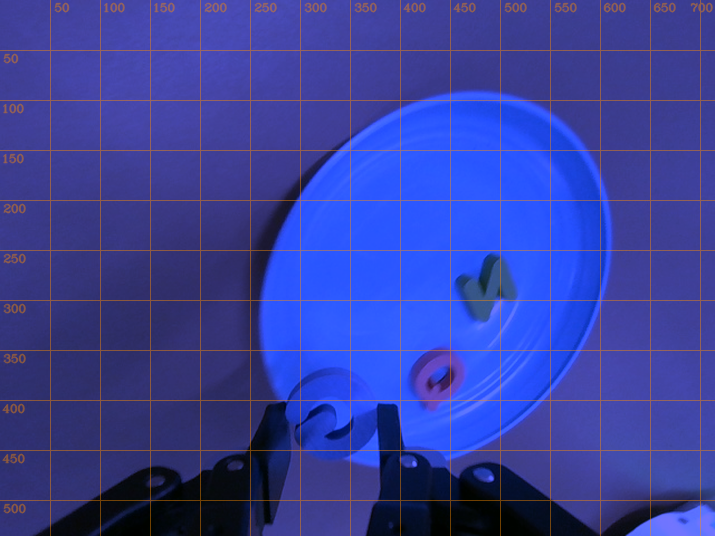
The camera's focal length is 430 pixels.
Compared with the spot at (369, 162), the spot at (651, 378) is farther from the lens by 13.9 cm.
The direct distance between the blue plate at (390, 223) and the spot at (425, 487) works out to 13.2 cm.
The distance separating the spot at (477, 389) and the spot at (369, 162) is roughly 15.3 cm.
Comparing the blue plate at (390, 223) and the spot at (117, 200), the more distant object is the blue plate at (390, 223).
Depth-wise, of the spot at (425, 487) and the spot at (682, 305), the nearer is the spot at (425, 487).
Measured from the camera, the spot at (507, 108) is 19.3 cm away.
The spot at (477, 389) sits 26.2 cm from the camera.
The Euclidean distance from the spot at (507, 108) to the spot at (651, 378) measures 26.8 cm.
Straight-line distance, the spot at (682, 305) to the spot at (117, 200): 37.3 cm.
